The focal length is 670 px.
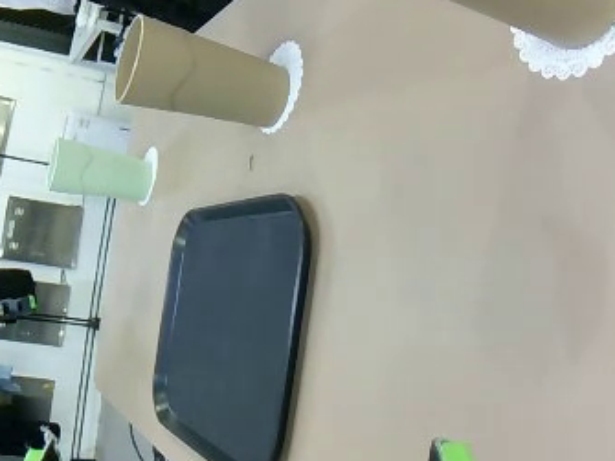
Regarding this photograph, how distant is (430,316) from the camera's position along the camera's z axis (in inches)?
16.35

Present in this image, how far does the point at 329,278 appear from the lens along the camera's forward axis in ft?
1.73

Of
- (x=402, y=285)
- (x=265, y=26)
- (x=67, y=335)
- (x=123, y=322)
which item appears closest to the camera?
(x=402, y=285)

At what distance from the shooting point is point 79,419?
415.8cm

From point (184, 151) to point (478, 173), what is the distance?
1.906 feet

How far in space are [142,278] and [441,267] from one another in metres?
0.66

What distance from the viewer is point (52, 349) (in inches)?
162.42

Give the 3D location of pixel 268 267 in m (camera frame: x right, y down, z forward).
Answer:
(-0.035, 0.033, 0.605)

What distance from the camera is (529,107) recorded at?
0.37m

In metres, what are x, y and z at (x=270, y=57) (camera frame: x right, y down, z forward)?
(-0.037, -0.184, 0.691)

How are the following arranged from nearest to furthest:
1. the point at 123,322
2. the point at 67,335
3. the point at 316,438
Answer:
the point at 316,438 → the point at 123,322 → the point at 67,335

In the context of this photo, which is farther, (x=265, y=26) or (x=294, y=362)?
(x=265, y=26)

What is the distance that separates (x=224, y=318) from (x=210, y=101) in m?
0.22

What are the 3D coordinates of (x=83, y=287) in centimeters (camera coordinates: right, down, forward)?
(-150.7, 37.6, 430.0)

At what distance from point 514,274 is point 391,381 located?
12.3 cm

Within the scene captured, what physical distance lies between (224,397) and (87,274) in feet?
12.94

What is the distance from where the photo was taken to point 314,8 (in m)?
0.63

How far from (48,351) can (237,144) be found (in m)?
3.85

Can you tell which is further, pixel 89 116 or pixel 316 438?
pixel 89 116

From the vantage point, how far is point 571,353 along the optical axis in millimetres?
314

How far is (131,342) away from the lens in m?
0.99

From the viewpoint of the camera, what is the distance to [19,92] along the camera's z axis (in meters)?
4.21

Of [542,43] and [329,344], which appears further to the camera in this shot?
[329,344]
